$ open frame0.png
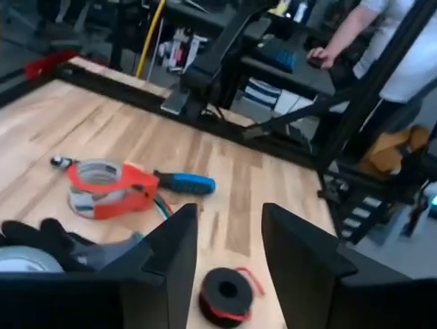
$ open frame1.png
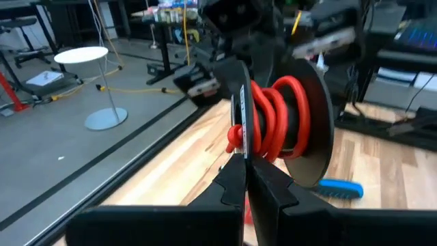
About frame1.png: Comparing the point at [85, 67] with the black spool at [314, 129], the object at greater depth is the point at [85, 67].
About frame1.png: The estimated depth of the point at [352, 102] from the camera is 23.0in.
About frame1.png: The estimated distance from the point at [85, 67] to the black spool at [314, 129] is 160.0in.
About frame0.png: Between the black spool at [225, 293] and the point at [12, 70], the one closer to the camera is the black spool at [225, 293].
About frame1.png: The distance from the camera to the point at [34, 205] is 54.7in.
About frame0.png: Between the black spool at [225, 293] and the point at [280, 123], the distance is 18.9in.
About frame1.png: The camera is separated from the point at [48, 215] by 52.0in.
